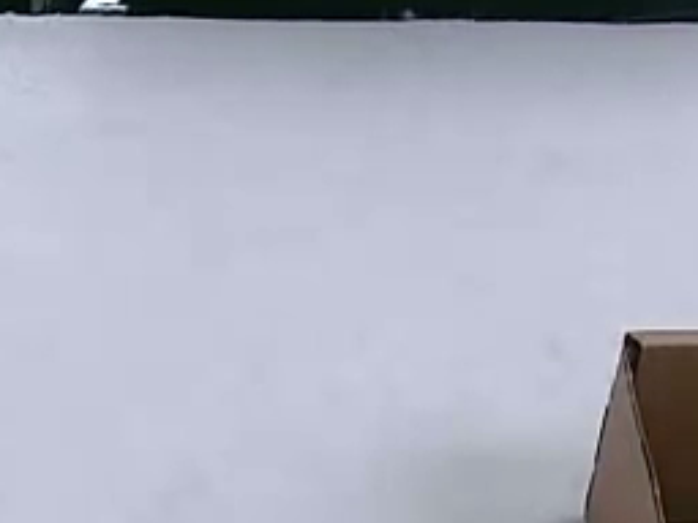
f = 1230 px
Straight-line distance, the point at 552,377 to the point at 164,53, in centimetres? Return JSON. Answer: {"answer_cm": 19.9}
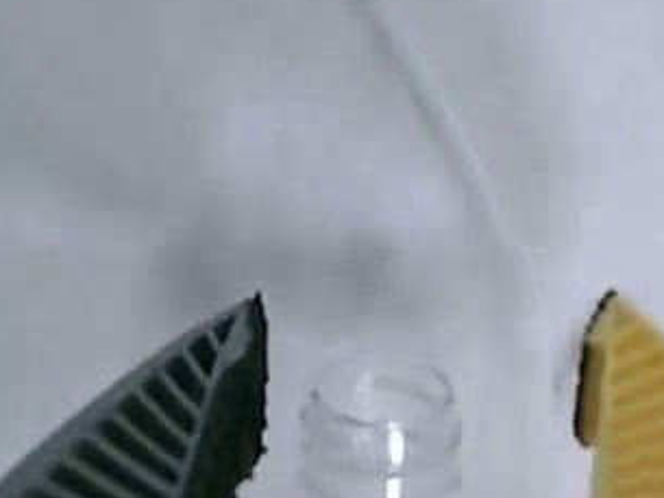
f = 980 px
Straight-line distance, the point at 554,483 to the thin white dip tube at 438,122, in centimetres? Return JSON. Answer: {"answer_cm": 5.5}
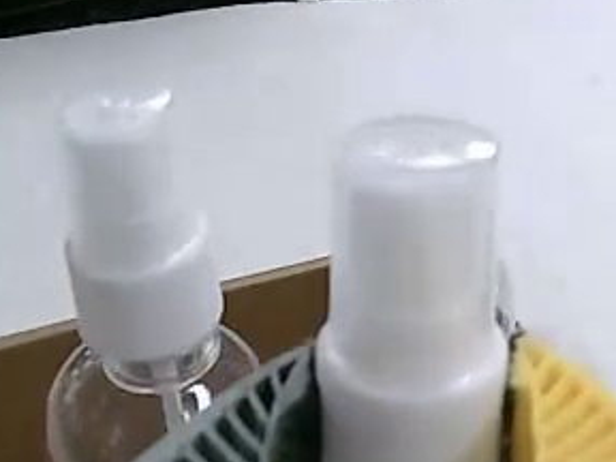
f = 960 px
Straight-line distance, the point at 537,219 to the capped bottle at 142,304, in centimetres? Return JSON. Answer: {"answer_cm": 24.8}
